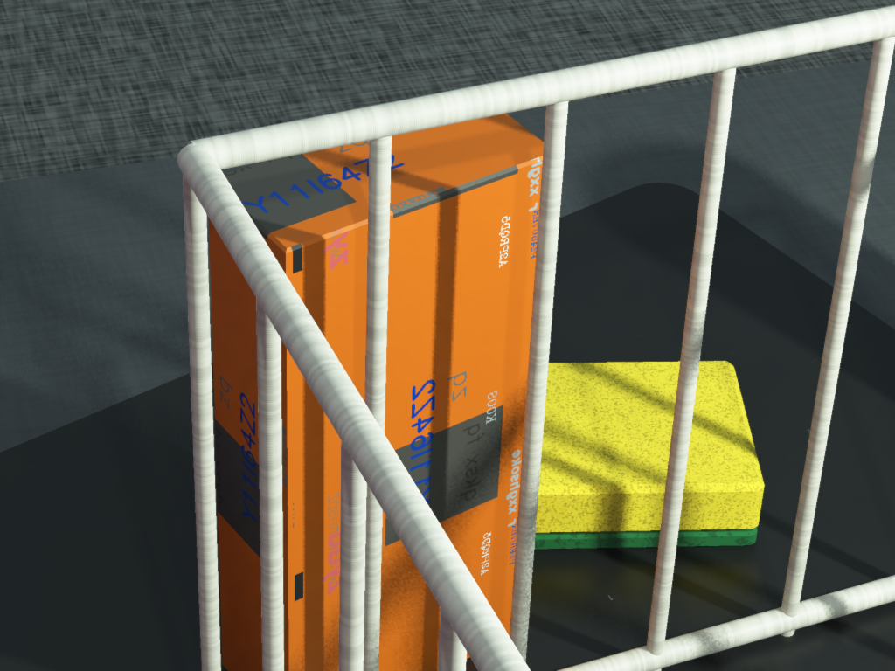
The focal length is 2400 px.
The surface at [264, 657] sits 0.571 m from the camera.
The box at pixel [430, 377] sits 0.638 m from the camera.
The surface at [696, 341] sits 0.638 m from the camera.
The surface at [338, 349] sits 0.611 m from the camera.
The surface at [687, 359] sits 0.642 m from the camera.
